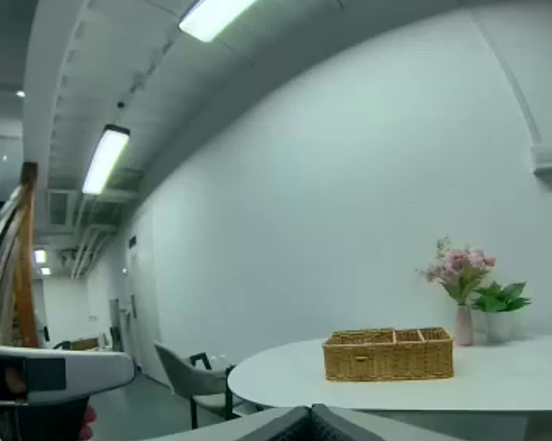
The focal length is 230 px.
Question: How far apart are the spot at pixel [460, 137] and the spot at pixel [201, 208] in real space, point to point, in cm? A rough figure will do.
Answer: Just about 175 centimeters.

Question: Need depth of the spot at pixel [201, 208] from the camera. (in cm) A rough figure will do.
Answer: Depth: 193 centimeters.

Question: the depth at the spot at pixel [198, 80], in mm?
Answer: Around 2022 millimeters.

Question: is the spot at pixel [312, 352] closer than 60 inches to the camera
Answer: yes

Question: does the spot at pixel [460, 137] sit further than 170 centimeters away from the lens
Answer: no

